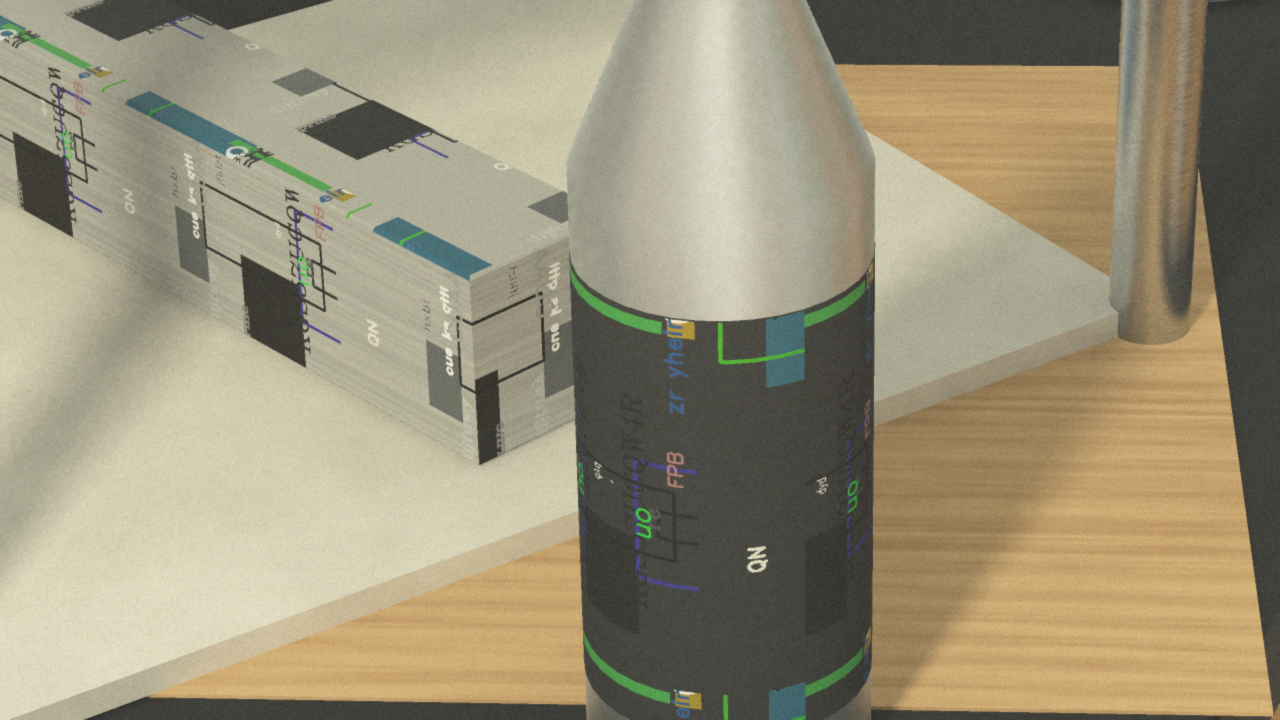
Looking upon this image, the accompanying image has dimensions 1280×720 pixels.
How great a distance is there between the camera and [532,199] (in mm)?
801

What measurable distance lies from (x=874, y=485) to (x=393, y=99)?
205 millimetres

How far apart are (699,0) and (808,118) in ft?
0.090

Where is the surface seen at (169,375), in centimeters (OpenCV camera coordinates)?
(-10.1, 0.3, 83.0)

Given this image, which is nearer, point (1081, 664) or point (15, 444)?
point (1081, 664)

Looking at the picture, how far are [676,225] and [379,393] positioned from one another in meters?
0.182

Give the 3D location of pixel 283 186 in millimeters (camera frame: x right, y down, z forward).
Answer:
(-75, -36, 811)

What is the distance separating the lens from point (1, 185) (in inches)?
35.47

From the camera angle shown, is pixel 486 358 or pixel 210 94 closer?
pixel 486 358

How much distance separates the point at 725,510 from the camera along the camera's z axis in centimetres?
66.9

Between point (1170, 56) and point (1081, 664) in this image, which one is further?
point (1170, 56)

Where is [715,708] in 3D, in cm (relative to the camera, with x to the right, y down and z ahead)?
(1.3, 6.2, 68.9)

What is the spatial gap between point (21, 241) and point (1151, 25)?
263mm

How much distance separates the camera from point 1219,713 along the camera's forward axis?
723 millimetres

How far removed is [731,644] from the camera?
2.238 ft

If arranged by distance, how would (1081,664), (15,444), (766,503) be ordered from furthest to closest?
(15,444), (1081,664), (766,503)

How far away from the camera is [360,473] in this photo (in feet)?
2.602

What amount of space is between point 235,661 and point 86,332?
5.07 inches

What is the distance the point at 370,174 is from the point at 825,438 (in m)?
0.177

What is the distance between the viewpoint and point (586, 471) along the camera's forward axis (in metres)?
0.684

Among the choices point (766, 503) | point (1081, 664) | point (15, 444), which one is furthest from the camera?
point (15, 444)

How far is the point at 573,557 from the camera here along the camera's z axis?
2.541ft

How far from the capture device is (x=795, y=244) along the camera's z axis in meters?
0.646
